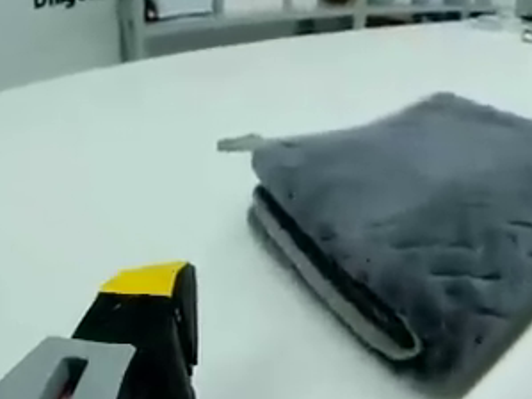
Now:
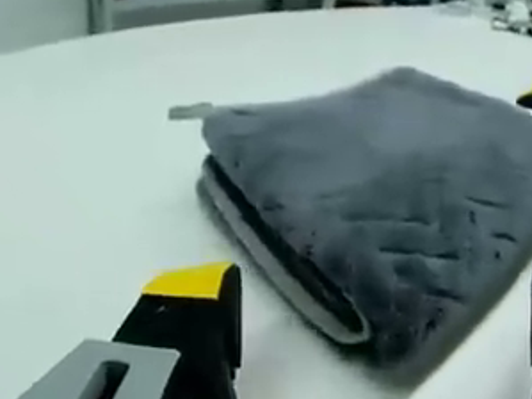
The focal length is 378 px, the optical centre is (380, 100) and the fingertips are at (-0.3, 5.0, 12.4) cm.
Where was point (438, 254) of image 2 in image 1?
[483, 275]
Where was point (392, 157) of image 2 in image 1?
[435, 184]
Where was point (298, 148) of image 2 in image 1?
[347, 179]
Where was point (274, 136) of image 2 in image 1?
[324, 167]
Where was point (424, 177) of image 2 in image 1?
[467, 202]
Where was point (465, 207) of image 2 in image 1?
[505, 230]
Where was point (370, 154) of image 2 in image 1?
[415, 182]
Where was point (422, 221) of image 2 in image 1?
[467, 246]
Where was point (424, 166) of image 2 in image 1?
[466, 191]
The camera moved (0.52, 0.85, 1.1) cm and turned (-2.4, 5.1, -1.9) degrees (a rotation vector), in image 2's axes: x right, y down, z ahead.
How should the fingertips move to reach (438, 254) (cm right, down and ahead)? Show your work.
Same point in image 1: (483, 275)
Lens distortion: too large to triangulate
Depth ≈ 13.4 cm
Right of the camera ≈ 2.2 cm
Down from the camera ≈ 5.8 cm
Offset = (right, down, depth) - fingertips = (2.2, 5.8, 13.4) - (-0.3, 5.0, 12.4) = (2.5, 0.8, 1.0) cm
Between the fingers? maybe
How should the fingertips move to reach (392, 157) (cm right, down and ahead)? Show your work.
Same point in image 1: (435, 184)
Lens distortion: too large to triangulate
Depth ≈ 18.0 cm
Right of the camera = (x - centre x) · depth / focal length = (392 - 380) · 18.0 / 378 = 0.6 cm
Down from the camera = (y - centre y) · depth / focal length = (157 - 100) · 18.0 / 378 = 2.7 cm
Offset = (right, down, depth) - fingertips = (0.6, 2.7, 18.0) - (-0.3, 5.0, 12.4) = (0.9, -2.3, 5.6) cm
Between the fingers? no
